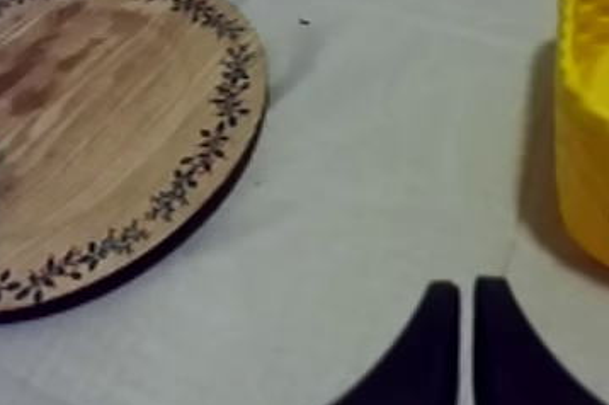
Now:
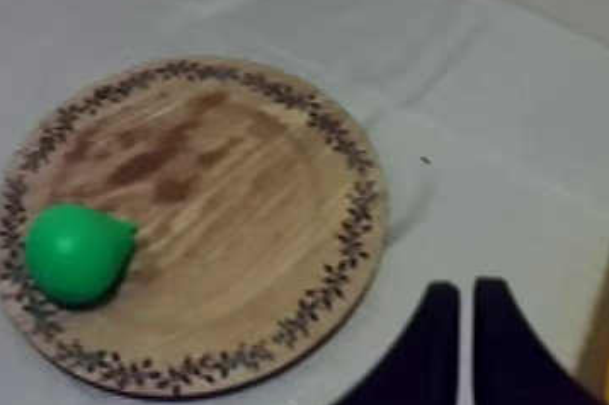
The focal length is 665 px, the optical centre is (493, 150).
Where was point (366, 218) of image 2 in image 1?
[243, 78]
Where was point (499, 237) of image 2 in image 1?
[398, 78]
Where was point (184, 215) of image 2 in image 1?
[43, 119]
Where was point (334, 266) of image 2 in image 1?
[211, 129]
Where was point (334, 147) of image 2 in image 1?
[201, 22]
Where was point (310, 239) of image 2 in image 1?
[182, 111]
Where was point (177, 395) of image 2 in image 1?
[39, 302]
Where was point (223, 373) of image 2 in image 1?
[91, 265]
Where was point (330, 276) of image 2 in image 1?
[208, 140]
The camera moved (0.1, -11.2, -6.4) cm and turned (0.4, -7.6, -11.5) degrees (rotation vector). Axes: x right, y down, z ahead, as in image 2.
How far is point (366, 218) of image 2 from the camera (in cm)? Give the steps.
Match in image 1: (243, 78)
Lens distortion: too large to triangulate
Estimated depth ≈ 45.7 cm
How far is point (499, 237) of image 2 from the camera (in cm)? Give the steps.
Match in image 1: (398, 78)
Lens distortion: small
Without the rotation = (398, 78) rotated by (-0.4, 7.6, 11.5) degrees = (502, 75)
Parallax in y = 75 - 237 = -162 px
Pixels from centre = 75 - 150 = -75 px
Depth = (focal length * move down - pixels from centre * move ahead) / parallax = (665 * (-11.2) - (-75) * (-6.4)) / (-162) = (-7448 - 480) / (-162) = -7928 / (-162) = 48.9 cm
